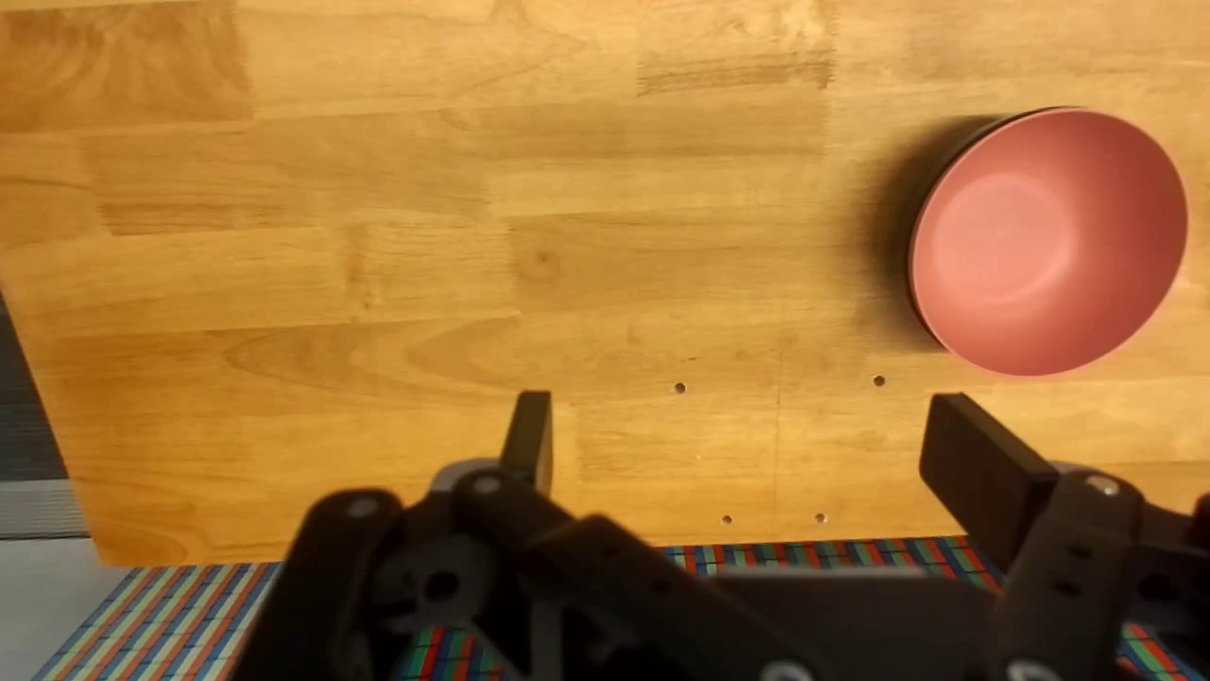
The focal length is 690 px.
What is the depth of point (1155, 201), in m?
0.452
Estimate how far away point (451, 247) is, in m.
0.520
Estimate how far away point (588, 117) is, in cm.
48.8
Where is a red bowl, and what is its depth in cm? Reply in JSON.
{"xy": [1052, 220], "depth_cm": 50.4}
